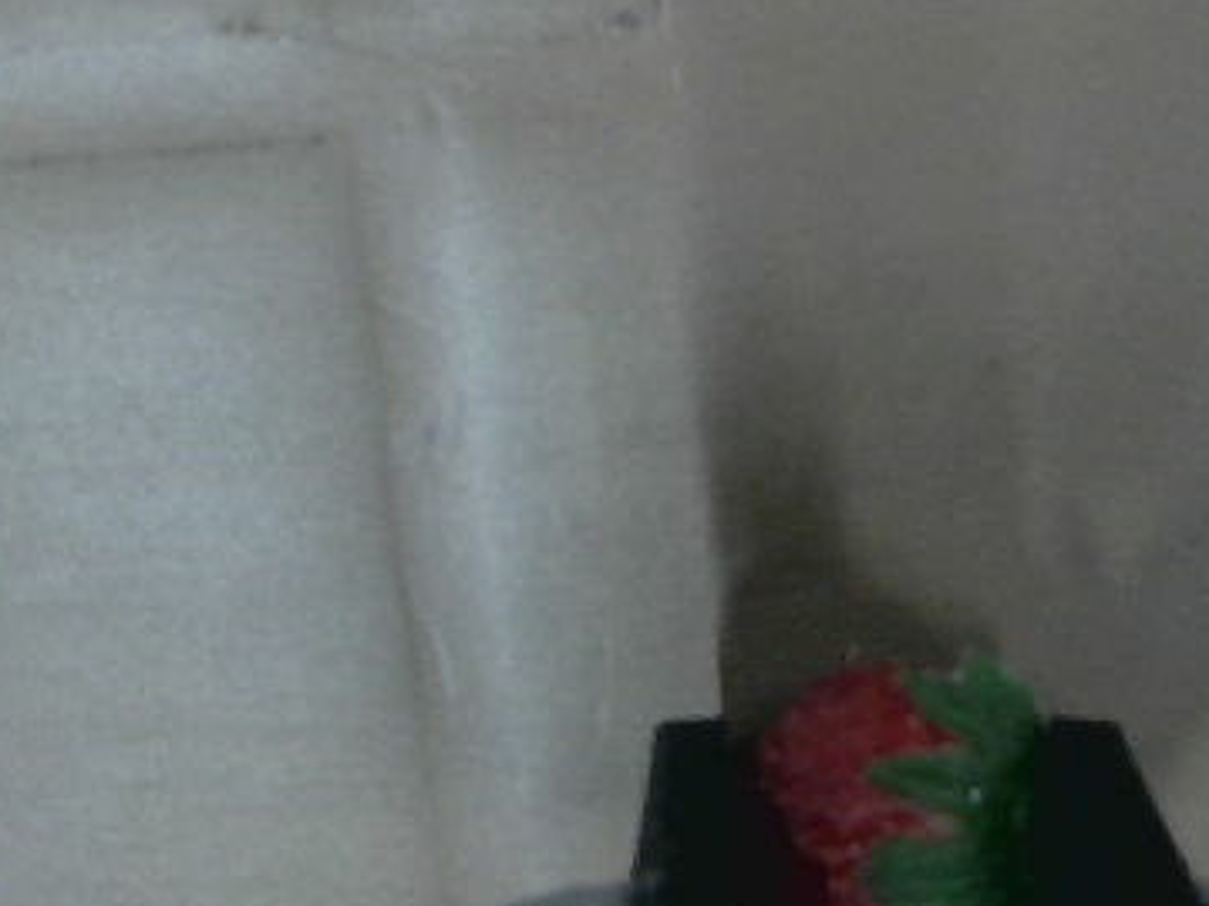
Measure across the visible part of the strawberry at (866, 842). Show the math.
Real span ≈ 2.3 cm
Edges: (769, 842), (1025, 842)
Span in the image = 1025 - 769 = 256 px
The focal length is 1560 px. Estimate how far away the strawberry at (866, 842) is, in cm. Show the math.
Distance from the camera = focal length · real span / span in the image = 1560 · 2.3 / 256 = 14.0 cm
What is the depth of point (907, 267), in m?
0.15
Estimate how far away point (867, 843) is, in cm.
13.9
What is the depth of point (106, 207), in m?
0.15
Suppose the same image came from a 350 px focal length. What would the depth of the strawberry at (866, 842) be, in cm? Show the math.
Distance from the camera = focal length · real span / span in the image = 350 · 2.3 / 256 = 3.1 cm
